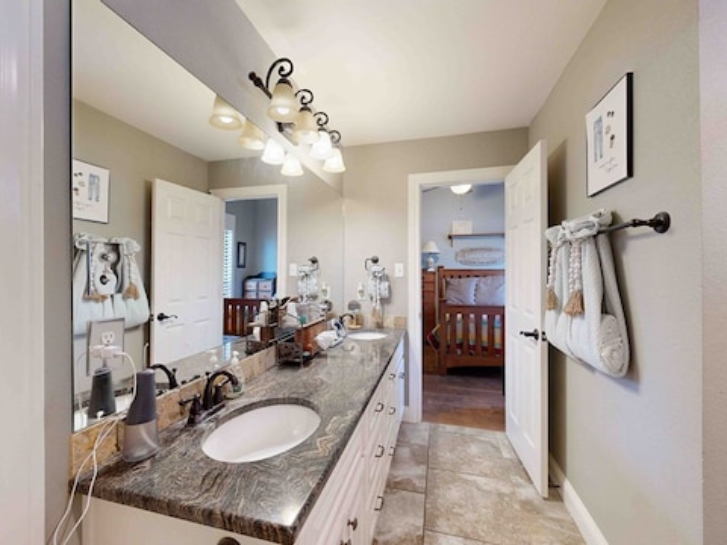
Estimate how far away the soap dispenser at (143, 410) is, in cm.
85.7
